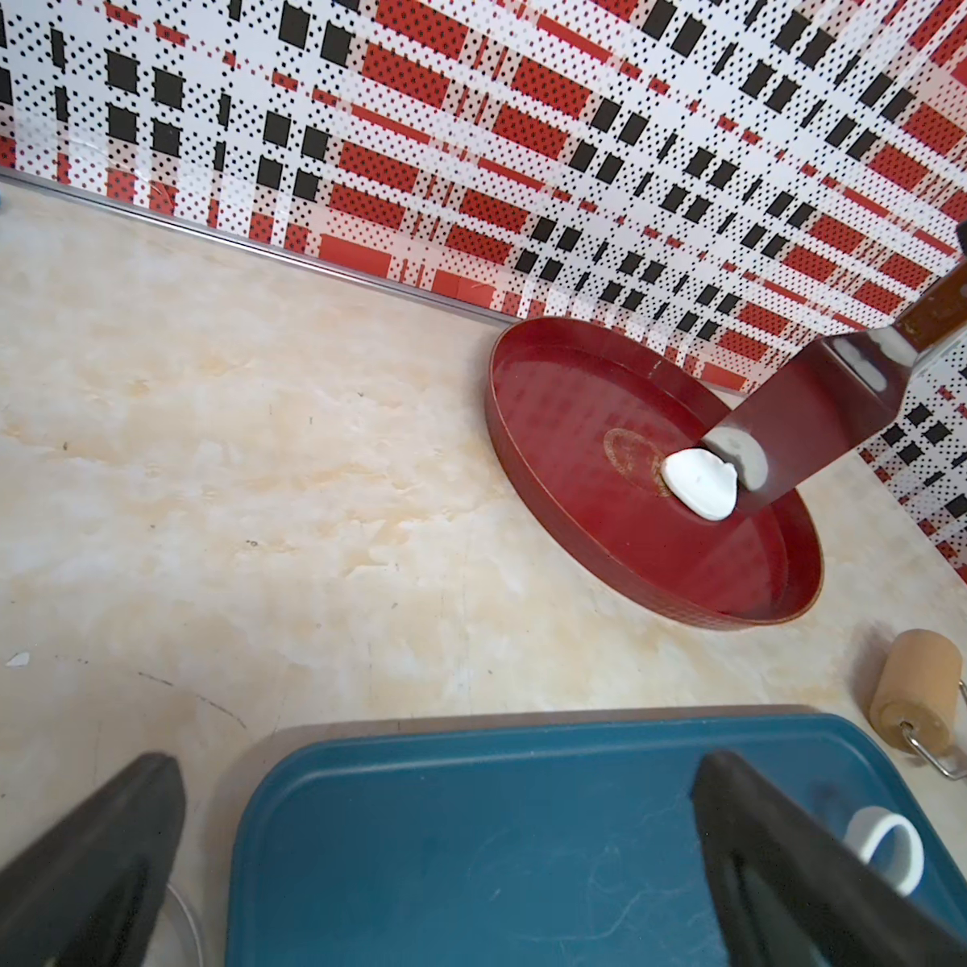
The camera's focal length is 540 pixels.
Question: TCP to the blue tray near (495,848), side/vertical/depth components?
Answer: 0.026 m to the right, 0.134 m down and 0.069 m forward.

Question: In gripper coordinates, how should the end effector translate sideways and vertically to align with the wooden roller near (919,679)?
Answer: 0.321 m to the right and 0.184 m down.

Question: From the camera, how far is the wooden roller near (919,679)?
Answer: 0.356 m.

